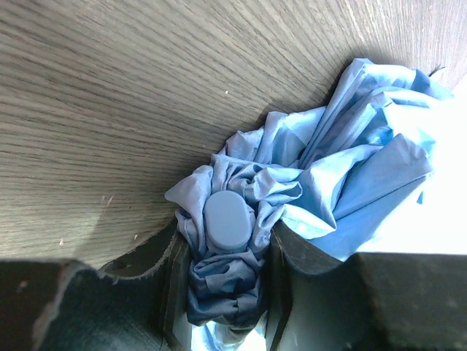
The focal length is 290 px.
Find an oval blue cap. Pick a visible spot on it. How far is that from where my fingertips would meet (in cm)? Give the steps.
Where the fingertips would meet: pixel (227, 212), depth ≈ 14.9 cm
Oval blue cap: pixel (228, 219), depth ≈ 10.4 cm
Ahead = object depth - fingertip depth = 10.4 - 14.9 = -4.5 cm
Right of the fingertips ≈ 0.1 cm
Down from the fingertips ≈ -0.3 cm
Distance = √(ahead² + right² + down²) = √((-4.5)² + 0.1² + (-0.3)²) = 4.5 cm
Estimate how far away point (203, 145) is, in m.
0.13
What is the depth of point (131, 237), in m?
0.13
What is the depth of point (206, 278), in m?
0.10
